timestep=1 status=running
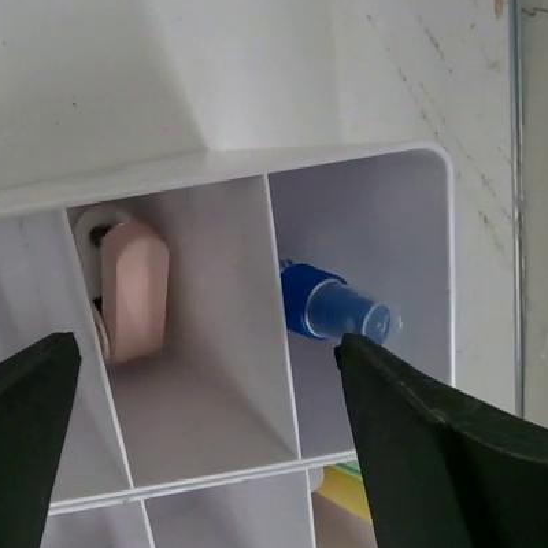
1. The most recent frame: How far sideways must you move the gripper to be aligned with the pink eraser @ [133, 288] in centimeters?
left 3.3 cm
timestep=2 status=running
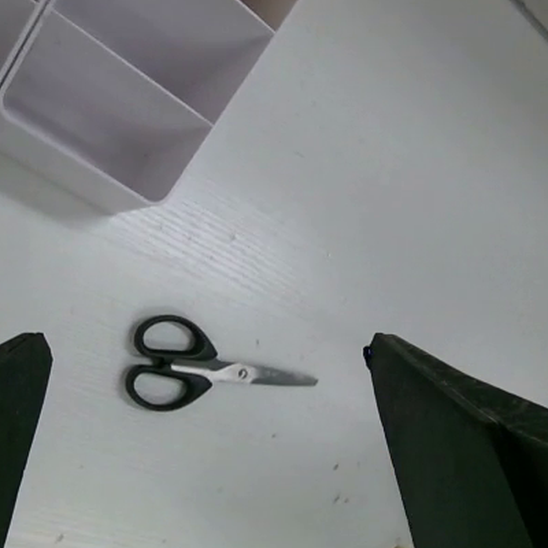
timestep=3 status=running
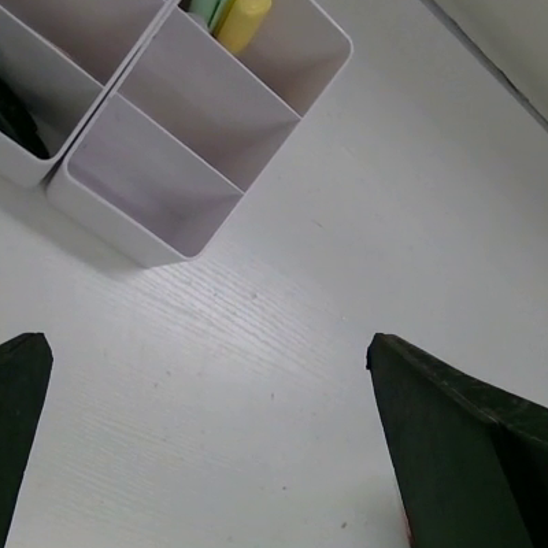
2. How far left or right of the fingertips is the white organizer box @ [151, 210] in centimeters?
left 4.9 cm
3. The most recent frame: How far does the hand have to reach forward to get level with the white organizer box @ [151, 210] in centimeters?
approximately 19.9 cm
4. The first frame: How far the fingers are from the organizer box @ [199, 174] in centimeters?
approximately 4.7 cm
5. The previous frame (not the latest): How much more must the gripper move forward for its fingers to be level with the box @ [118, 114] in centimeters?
approximately 18.2 cm
